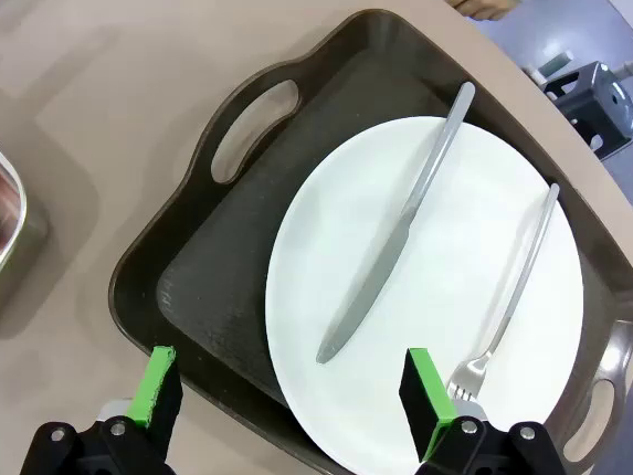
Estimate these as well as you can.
Input: How much distance separates the camera from the plate at (x=436, y=305)? I need it in mm.
Output: 266 mm
Input: Need to know if point (x=476, y=70) is further from the camera than point (x=384, y=397). Return a boolean.
Output: true
Input: The fork at (x=520, y=284) to the knife at (x=392, y=250), how far? I need it in mm.
Output: 111 mm
Input: nearer the camera? point (x=608, y=85) or point (x=407, y=284)
Output: point (x=407, y=284)
Input: Find the depth of the knife at (x=392, y=250). I need it in mm.
Output: 256 mm
